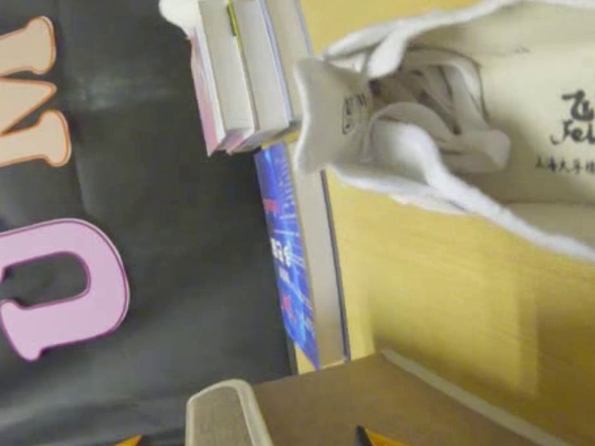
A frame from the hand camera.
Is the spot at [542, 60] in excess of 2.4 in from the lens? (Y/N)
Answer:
Y.
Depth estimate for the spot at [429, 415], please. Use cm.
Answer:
~22.3 cm.
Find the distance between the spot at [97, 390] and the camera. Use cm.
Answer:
~76.9 cm.
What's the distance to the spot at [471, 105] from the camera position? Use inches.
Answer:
~6.7 in.
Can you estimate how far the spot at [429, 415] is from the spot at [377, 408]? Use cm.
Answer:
~3.6 cm.
